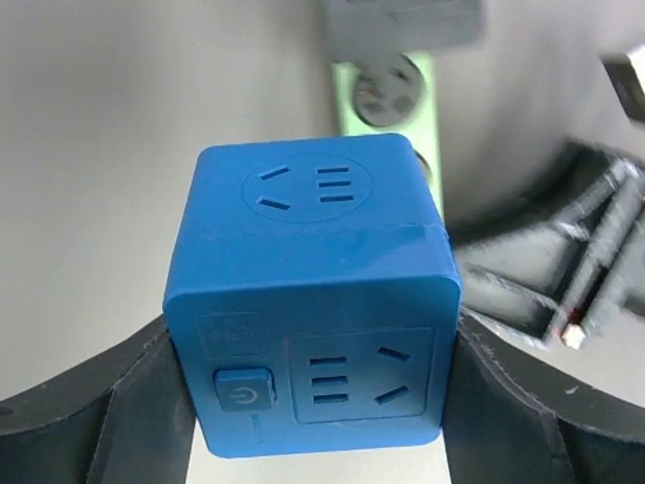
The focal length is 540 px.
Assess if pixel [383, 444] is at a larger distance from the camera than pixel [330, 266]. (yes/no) yes
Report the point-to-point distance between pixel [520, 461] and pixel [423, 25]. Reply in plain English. Close to 6.7 inches.
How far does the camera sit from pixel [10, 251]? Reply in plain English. Looks like 9.9 inches.
